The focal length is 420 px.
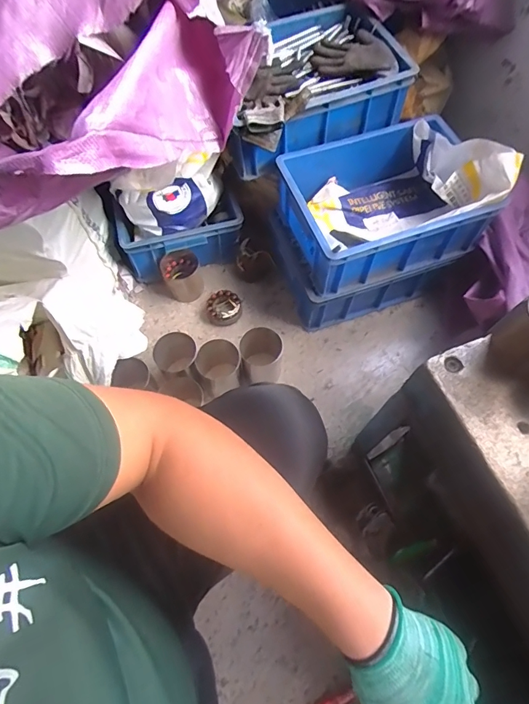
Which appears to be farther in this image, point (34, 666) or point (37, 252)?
point (37, 252)

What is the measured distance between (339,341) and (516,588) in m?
0.585

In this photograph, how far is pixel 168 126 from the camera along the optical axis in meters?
0.579

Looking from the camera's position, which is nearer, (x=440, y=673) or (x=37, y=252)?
(x=440, y=673)

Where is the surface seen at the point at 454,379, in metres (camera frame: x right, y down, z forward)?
(0.230, 0.034, 0.505)

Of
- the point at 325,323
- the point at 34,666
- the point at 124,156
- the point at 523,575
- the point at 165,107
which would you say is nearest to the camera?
the point at 34,666

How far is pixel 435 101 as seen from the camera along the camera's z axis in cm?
112.3

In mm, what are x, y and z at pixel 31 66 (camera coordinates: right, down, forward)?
(-299, -368, 537)

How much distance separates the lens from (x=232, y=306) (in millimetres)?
1025

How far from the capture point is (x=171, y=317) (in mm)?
1060

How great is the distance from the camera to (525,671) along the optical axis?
646 millimetres

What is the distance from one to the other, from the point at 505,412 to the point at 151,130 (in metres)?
0.555

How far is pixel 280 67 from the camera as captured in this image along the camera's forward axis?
941 mm

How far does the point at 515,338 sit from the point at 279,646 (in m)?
0.672

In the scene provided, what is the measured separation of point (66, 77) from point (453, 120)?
112.2 cm

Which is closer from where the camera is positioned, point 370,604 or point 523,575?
point 370,604

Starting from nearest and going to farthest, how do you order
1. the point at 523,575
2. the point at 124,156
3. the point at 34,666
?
the point at 34,666 → the point at 124,156 → the point at 523,575

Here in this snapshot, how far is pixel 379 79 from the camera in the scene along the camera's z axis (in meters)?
0.844

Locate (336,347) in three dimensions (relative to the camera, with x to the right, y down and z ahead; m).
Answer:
(0.177, -0.011, 1.019)

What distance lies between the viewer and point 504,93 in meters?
1.110

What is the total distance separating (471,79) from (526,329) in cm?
102.9

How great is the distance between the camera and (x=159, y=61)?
55.7 centimetres

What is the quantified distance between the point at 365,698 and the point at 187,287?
0.924 metres
